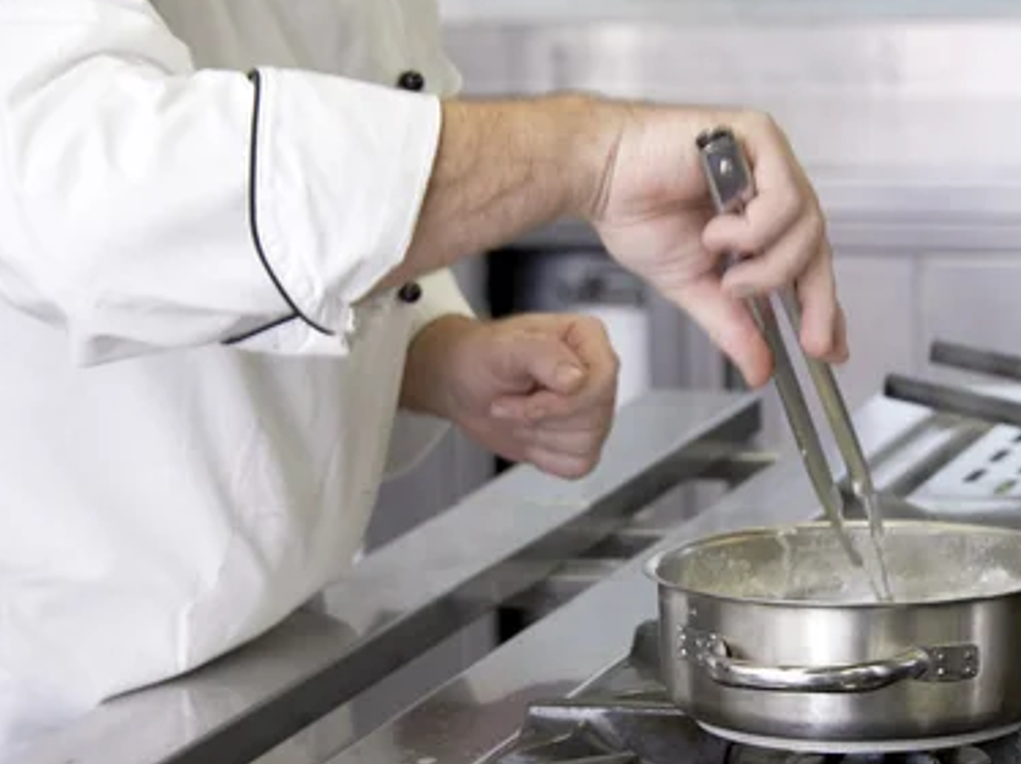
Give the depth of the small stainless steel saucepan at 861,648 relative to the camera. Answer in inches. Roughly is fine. 71
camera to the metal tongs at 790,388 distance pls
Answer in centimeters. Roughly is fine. 199
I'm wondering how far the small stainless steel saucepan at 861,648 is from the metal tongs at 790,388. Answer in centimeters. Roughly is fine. 24
